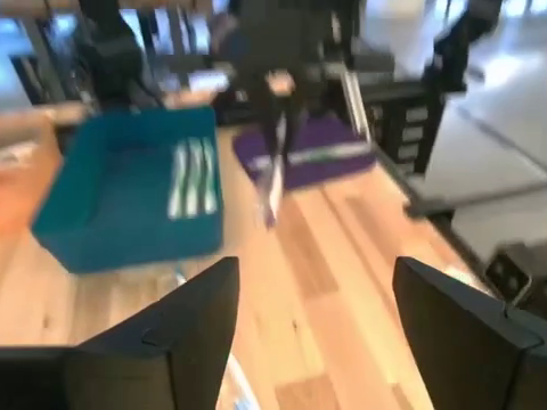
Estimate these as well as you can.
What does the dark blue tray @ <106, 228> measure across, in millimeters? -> 194 millimeters
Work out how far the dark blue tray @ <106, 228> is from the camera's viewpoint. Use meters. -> 0.349 meters
